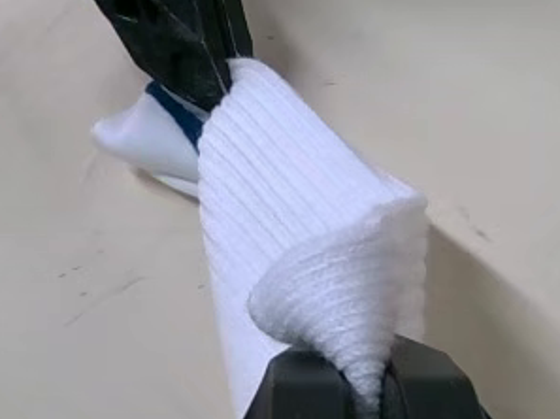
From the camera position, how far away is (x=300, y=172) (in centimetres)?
14.0

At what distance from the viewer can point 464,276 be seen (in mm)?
141

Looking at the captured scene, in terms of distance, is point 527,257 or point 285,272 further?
point 527,257

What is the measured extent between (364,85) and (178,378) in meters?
0.084

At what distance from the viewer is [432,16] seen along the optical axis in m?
0.191

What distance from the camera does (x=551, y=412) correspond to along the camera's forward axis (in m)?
0.118

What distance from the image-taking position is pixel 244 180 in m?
0.144

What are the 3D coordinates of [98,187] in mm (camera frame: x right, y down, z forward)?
(-51, -6, 209)

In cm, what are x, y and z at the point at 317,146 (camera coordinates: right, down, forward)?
(0.7, -1.2, 14.5)

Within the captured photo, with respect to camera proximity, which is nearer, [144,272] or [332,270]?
[332,270]

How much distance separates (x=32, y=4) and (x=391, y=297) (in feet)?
0.855

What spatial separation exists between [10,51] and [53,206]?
10.3 centimetres

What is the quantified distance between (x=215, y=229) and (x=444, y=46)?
78mm

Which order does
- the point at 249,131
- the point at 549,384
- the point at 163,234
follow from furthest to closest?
the point at 163,234 > the point at 249,131 > the point at 549,384

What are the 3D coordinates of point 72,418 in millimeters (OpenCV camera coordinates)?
(-47, 47, 163)

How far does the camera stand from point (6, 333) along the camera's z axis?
0.190 m

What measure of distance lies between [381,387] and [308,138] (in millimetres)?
77

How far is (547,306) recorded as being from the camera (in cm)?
13.0

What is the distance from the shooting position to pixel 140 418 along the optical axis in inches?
6.04

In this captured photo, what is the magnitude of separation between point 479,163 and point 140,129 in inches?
3.33

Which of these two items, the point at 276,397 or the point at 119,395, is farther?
the point at 119,395

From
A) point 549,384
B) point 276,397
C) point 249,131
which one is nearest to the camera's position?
point 276,397

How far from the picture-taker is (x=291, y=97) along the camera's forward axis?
0.524ft
